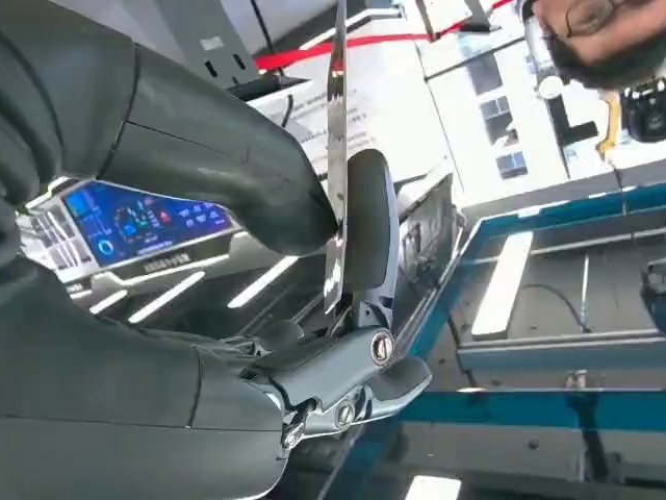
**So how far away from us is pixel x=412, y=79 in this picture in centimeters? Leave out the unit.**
560

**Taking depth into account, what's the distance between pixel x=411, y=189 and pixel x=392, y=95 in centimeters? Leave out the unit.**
115

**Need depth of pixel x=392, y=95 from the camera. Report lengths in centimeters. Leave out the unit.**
547

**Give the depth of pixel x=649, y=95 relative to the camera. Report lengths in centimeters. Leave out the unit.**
164

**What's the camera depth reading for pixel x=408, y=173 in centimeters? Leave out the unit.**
565

